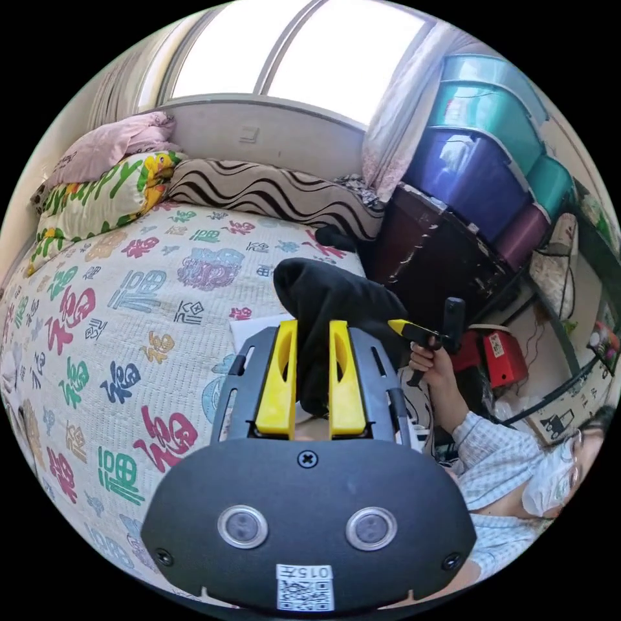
The camera's distance to point (175, 211) is greater than its distance to point (247, 278) by 10.0 cm.
The distance from the camera to point (440, 235) is 44.9 cm.
Point (360, 385) appears at a camera distance of 7.4 cm.
